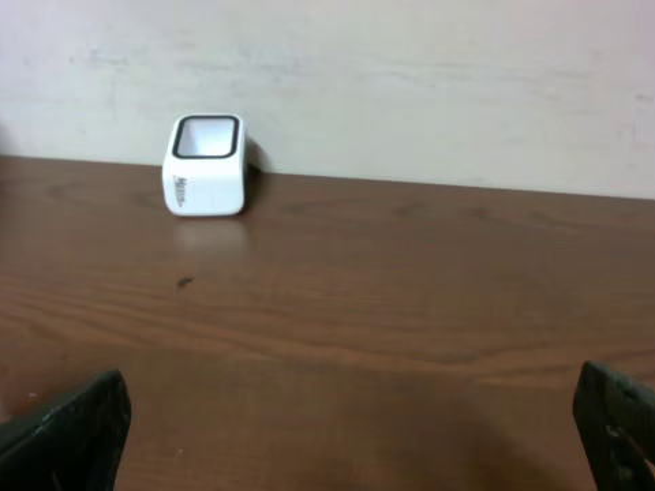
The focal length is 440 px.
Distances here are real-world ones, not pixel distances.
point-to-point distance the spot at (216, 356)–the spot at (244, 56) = 38.6cm
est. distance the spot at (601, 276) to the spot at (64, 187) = 63.0cm
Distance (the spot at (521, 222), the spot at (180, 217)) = 39.2cm
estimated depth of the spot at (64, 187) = 57.7cm
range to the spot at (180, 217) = 50.9cm
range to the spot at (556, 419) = 27.7cm
